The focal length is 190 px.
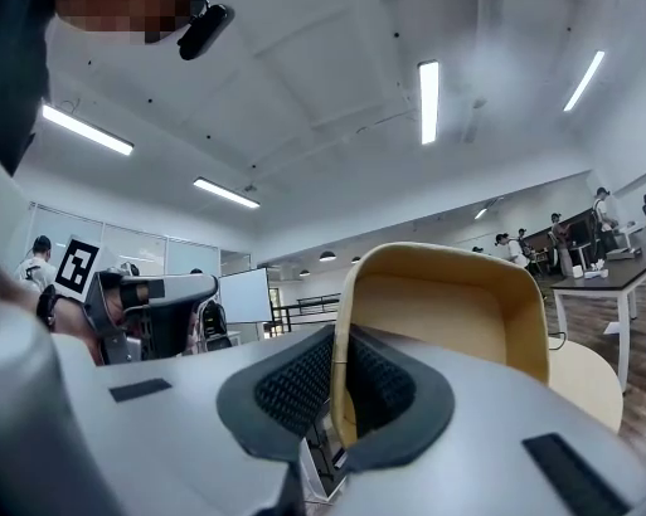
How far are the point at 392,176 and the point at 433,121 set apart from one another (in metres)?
1.784

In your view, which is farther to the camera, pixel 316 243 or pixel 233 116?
pixel 316 243

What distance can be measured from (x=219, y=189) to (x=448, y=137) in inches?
165.17

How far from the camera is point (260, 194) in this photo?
171.68 inches

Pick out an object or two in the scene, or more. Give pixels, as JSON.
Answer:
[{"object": "tan chair", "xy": [445, 310]}]

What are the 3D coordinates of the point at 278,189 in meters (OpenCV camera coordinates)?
(-1.068, -1.607, 4.316)

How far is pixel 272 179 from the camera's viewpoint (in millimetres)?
3938

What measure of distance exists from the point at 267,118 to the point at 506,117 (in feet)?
14.166

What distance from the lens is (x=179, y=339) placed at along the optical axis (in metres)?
0.192

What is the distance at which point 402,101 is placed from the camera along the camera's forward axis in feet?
7.164

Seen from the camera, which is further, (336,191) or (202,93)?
(336,191)

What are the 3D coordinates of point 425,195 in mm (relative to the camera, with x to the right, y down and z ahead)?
(1911, -1152, 3149)

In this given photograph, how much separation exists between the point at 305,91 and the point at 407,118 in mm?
1738

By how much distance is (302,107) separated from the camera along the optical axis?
92.62 inches

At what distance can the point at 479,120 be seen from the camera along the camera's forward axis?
216.2 centimetres

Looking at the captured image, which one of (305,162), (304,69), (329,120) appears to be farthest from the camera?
(305,162)

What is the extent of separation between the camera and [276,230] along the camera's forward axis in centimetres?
467.7

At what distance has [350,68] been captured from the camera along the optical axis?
174.2cm
